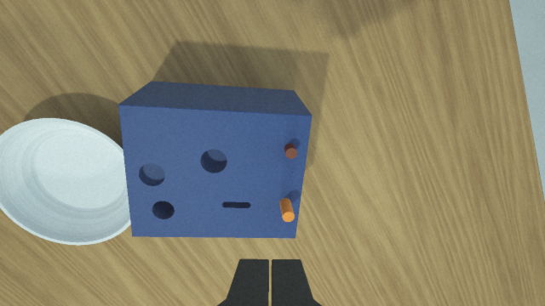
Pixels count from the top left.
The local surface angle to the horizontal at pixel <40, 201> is 50°.
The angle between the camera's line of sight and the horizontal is 66°.
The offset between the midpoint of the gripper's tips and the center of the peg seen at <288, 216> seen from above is 44mm.
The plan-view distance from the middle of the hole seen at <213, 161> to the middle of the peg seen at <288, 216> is 59mm.
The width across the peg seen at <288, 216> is 8mm.
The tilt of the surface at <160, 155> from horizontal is 0°.
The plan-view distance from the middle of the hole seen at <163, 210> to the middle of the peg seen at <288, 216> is 85mm.
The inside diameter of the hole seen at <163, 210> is 15mm.
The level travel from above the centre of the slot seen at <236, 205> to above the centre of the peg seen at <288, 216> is 35mm.
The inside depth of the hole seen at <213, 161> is 11mm.
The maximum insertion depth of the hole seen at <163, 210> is 16mm.
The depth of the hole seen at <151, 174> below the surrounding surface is 5mm.
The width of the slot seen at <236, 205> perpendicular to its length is 5mm.
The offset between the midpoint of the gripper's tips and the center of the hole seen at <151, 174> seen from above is 70mm.
